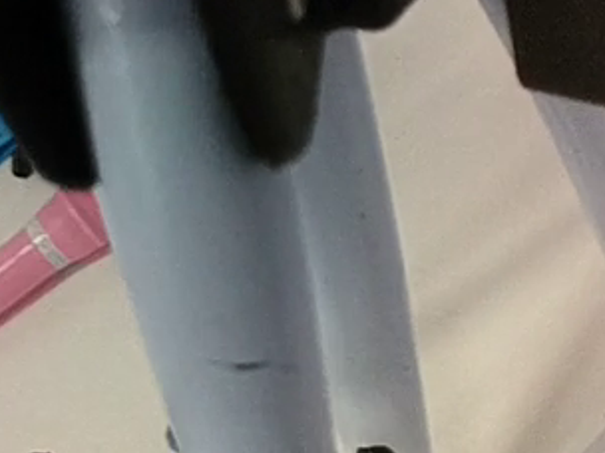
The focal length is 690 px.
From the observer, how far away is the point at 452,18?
46.9 centimetres

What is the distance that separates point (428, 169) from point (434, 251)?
0.056 meters

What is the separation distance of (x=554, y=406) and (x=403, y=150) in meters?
0.180

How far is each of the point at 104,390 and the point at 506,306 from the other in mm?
219

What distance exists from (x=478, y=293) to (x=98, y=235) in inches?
8.72

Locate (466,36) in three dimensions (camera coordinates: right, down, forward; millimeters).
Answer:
(116, -129, 455)

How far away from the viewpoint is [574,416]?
30.1cm

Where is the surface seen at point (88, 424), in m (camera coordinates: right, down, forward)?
(-0.114, 0.111, 0.353)

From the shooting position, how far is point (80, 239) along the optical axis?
396 millimetres

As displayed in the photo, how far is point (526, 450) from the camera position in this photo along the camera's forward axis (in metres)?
0.299

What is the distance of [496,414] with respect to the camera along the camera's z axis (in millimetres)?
312

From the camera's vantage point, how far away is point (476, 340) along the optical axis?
335mm

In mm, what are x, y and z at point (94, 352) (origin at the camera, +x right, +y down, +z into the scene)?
(-118, 75, 380)

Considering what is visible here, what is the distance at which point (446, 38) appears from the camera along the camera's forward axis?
458 millimetres

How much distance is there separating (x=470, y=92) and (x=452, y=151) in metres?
0.050

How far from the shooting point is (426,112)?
1.399ft

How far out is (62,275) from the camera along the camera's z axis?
16.40 inches

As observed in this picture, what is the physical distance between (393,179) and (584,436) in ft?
0.604
